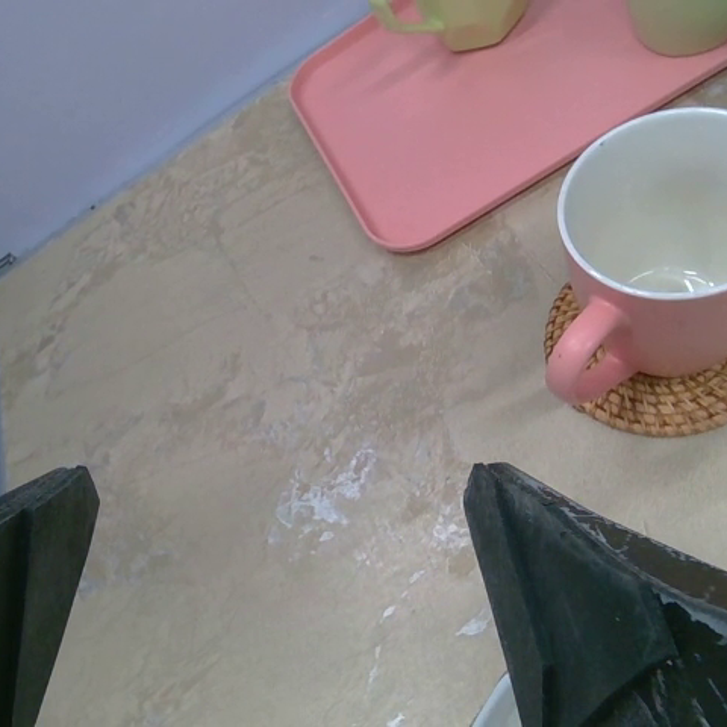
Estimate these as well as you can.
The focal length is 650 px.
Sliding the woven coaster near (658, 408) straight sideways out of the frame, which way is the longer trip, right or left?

Left

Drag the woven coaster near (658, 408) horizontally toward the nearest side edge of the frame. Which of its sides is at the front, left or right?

Right

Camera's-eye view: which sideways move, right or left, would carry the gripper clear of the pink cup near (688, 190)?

Left

